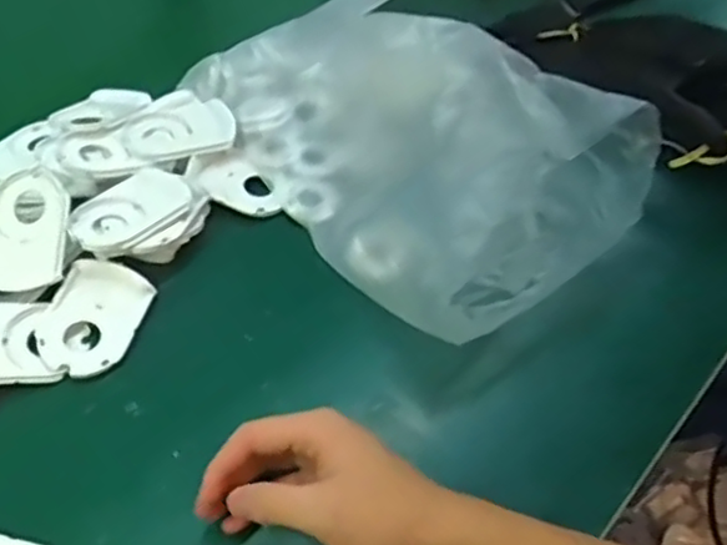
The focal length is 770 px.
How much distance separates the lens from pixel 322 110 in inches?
25.40

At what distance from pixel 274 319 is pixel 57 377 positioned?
14.3cm

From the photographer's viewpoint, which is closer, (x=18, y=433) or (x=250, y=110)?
(x=18, y=433)

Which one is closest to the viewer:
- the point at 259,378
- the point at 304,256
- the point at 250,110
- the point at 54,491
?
the point at 54,491

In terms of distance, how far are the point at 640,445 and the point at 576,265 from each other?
14.1 centimetres

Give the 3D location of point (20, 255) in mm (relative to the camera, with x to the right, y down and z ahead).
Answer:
(-232, -12, 523)

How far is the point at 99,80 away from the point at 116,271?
6.407ft

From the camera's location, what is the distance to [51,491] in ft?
1.485

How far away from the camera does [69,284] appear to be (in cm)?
52.3

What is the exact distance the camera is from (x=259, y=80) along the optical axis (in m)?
0.632

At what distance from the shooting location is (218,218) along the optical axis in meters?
0.590

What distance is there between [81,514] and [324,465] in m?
0.157

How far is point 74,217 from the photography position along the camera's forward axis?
553mm

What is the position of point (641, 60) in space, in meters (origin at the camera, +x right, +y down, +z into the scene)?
(0.237, -0.181, 0.652)

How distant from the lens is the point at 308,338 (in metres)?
0.519

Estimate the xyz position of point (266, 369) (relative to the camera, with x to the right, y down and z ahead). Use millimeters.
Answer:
(-64, 64, 508)

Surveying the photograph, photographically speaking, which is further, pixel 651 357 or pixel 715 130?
pixel 715 130

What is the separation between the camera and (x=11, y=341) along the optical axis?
1.634 feet

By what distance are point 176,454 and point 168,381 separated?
0.054 m

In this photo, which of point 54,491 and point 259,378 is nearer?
point 54,491

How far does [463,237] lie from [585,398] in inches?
5.34

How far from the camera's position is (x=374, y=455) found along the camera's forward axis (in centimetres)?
40.0

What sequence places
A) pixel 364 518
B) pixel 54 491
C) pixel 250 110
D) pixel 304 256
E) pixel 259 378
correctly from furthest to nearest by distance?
pixel 250 110
pixel 304 256
pixel 259 378
pixel 54 491
pixel 364 518
